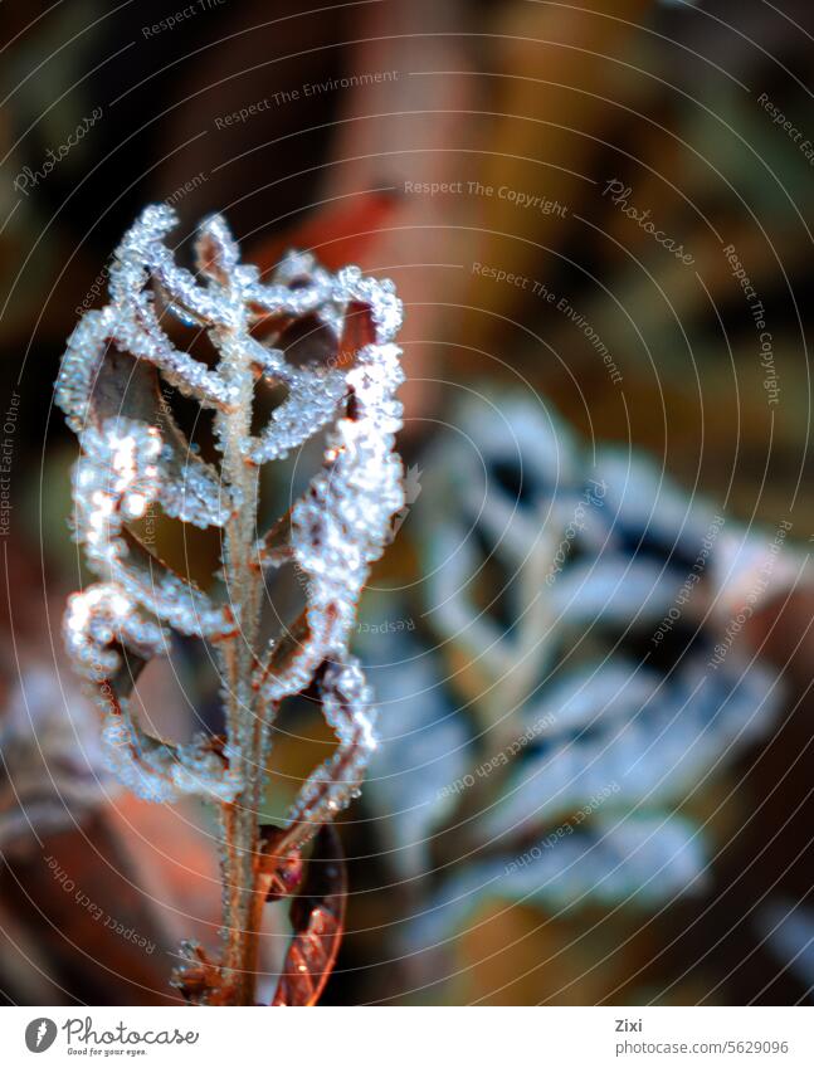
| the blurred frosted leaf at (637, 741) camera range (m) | 0.134 |
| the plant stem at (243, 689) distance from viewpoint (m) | 0.126 |
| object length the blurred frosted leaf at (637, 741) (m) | 0.027 |
